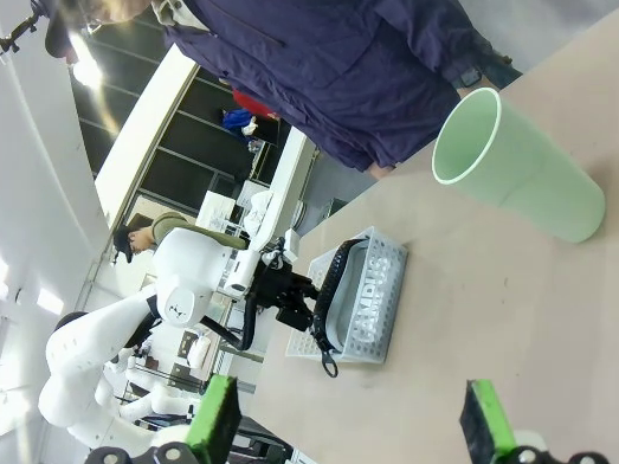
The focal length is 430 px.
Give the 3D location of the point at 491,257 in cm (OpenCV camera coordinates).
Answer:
(21.6, 2.9, 47.6)

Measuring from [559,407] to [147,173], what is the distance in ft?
20.929

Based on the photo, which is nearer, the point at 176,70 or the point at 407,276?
the point at 407,276

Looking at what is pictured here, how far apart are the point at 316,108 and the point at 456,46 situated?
30.4cm

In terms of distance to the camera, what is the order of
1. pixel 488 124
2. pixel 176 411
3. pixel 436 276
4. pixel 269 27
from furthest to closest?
1. pixel 176 411
2. pixel 269 27
3. pixel 436 276
4. pixel 488 124

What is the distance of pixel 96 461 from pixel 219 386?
0.186ft

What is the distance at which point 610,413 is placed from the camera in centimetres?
25.4

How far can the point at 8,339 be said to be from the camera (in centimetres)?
303.1

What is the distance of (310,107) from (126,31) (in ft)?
19.694

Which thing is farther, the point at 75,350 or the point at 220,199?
the point at 220,199

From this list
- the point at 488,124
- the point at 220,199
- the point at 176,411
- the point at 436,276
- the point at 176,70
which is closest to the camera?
the point at 488,124

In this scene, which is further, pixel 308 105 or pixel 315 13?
pixel 308 105

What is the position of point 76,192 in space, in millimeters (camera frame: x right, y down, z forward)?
(-2384, -429, 3925)

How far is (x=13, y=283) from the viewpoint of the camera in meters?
2.931

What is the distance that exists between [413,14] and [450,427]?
58.0cm

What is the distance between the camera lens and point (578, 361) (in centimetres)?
30.6

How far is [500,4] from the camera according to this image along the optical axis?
238.6cm

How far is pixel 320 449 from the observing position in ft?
2.295

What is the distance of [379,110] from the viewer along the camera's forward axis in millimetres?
769

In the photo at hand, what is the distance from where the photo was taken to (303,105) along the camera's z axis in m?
0.830

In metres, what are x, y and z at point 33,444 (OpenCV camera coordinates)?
(-3.535, 2.616, 4.146)

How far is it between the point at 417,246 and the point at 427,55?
1.020 feet

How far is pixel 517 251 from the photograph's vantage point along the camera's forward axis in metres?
0.436
